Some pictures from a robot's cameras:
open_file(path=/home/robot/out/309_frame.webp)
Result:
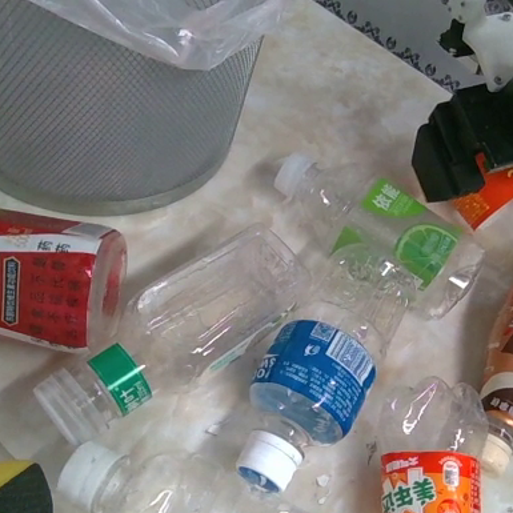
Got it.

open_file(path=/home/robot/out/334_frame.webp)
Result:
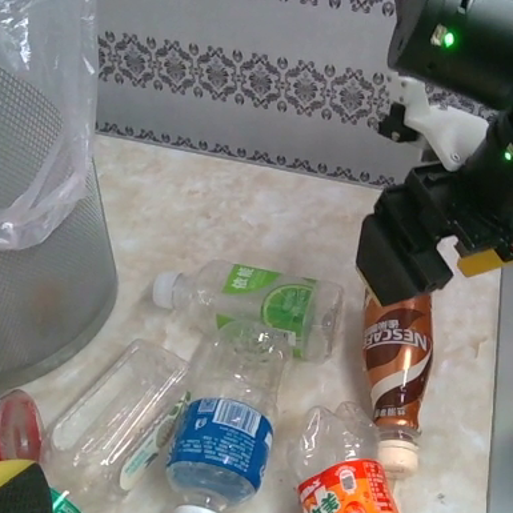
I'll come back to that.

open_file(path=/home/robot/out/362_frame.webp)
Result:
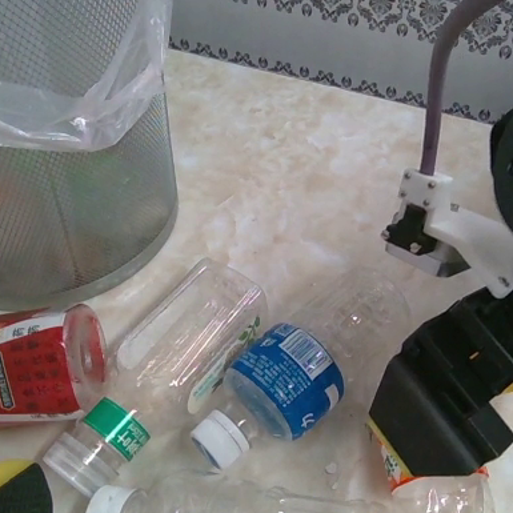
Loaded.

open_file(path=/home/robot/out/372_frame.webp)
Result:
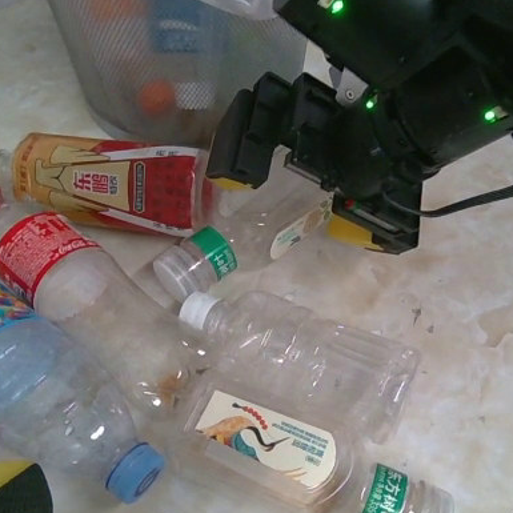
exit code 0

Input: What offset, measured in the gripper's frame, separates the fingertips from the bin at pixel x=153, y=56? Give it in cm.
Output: 12 centimetres to the left, then 6 centimetres up, then 36 centimetres forward
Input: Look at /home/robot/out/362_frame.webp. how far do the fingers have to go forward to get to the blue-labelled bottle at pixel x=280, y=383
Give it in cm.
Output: 18 centimetres
